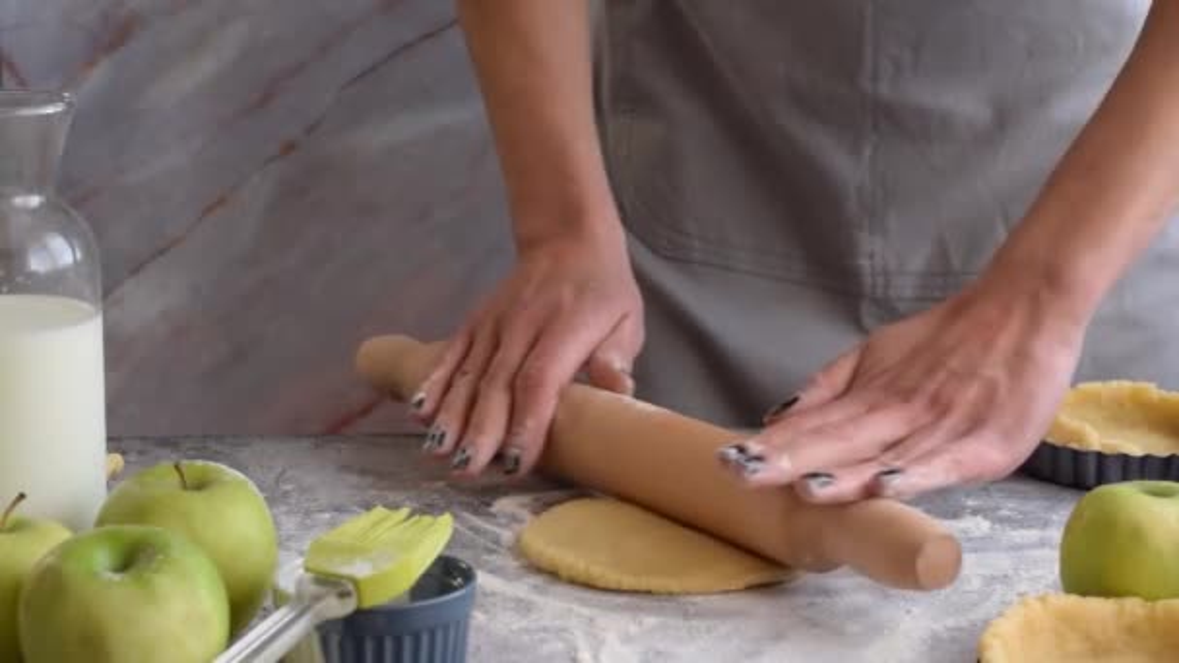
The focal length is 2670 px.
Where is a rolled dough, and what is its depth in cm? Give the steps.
Position in the image: (638, 551)
Edge pixels: (522, 532), (792, 576)
Span in pixels = sqrt((792 - 522)^2 + (576 - 532)^2) = 274 px
Physical span ≈ 14.1 cm
Depth = focal length * physical span / span in pixels = 2670 * 14.1 / 274 = 137.4 cm
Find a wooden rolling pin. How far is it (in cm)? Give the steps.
Position in the image: (701, 481)
Edge pixels: (357, 353), (956, 574)
Span in pixels = sqrt((956 - 357)^2 + (574 - 353)^2) = 638 px
Physical span ≈ 33.6 cm
Depth = focal length * physical span / span in pixels = 2670 * 33.6 / 638 = 140.6 cm
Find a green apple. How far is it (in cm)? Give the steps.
Position in the image: (206, 524)
Edge pixels: (136, 473), (274, 572)
Span in pixels = sqrt((274 - 136)^2 + (572 - 473)^2) = 170 px
Physical span ≈ 7.8 cm
Depth = focal length * physical span / span in pixels = 2670 * 7.8 / 170 = 122.5 cm
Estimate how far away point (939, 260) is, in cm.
169.3
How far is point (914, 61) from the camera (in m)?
1.682
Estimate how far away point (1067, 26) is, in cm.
167.5
